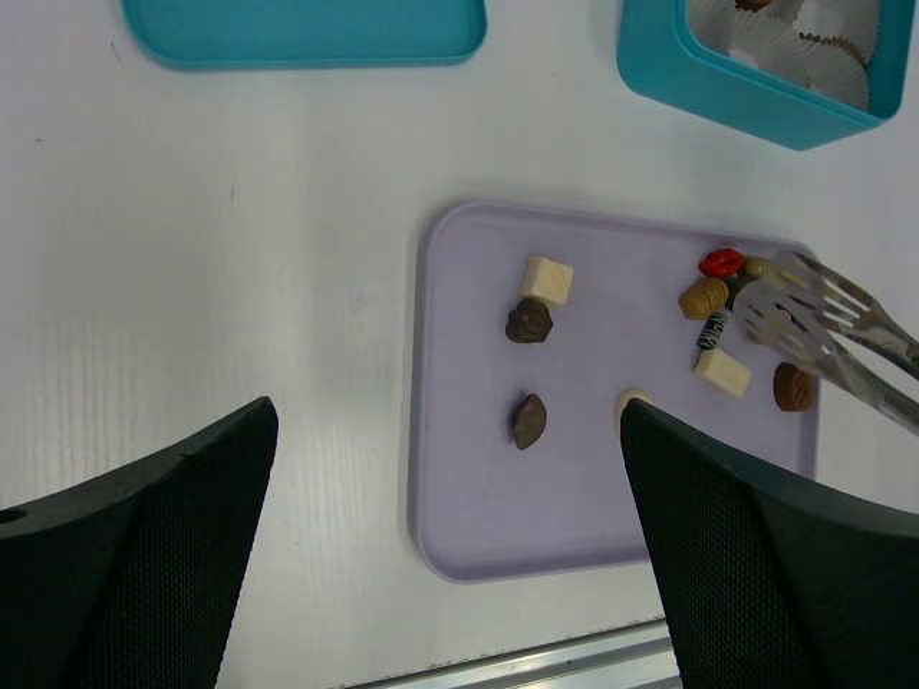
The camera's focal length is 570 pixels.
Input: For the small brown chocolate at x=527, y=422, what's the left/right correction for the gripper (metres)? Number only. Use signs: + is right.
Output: +0.04
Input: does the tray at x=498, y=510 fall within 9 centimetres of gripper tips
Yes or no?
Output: No
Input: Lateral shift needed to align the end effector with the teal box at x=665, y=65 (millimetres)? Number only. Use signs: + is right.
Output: +127
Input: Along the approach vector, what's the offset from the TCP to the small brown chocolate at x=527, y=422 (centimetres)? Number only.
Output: 9
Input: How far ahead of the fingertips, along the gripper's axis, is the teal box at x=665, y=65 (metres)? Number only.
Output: 0.26
